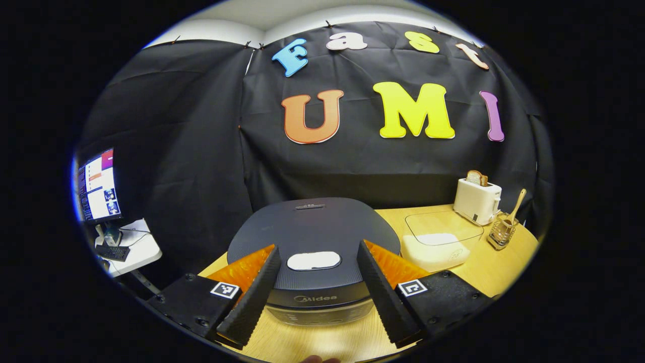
Operator: how far is it the dark rice cooker at (x=312, y=227) to the point at (x=386, y=184)
Robot: 508 mm
Operator: how far is it the point at (x=379, y=275) to the point at (x=300, y=70)
Robot: 971 mm
Operator: how far is it the point at (x=403, y=72) to the point at (x=209, y=113)
Robot: 980 mm
Operator: how far is it the point at (x=221, y=235) to the point at (x=236, y=123)
Robot: 731 mm
Operator: camera to the point at (x=403, y=72) longer than camera to the dark rice cooker at (x=312, y=227)? True or false?
Robot: true
Operator: Judging by depth only, is the point at (x=209, y=113) nearer to the viewer than the point at (x=221, y=235)? True or false?
Robot: true
Operator: Which one is more in the foreground, the point at (x=386, y=184) or the point at (x=379, y=275)?
Robot: the point at (x=379, y=275)
